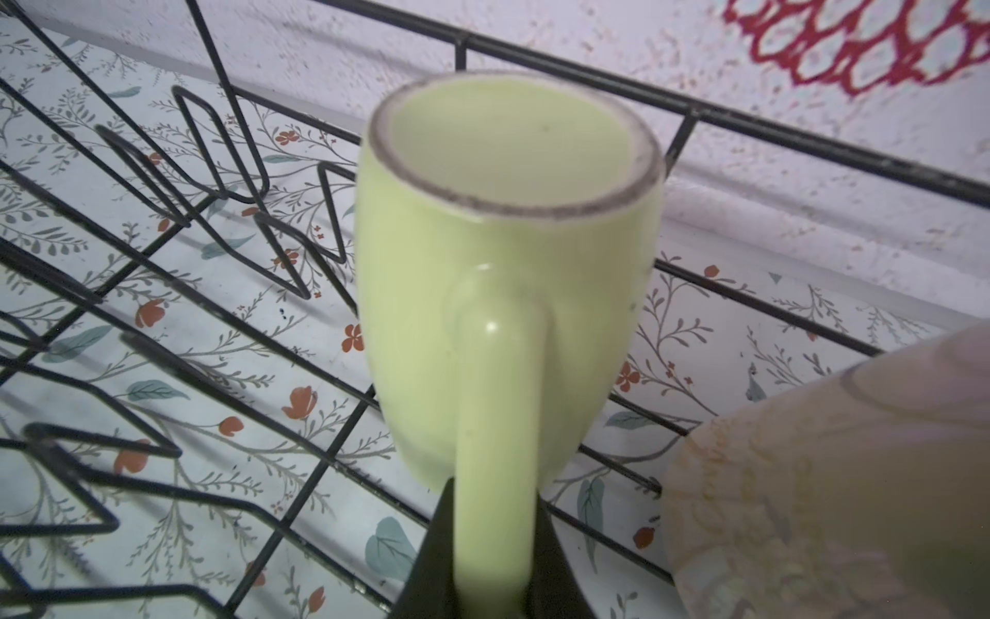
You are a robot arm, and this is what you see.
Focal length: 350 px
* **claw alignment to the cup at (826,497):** Right: 73 mm, up: 18 mm
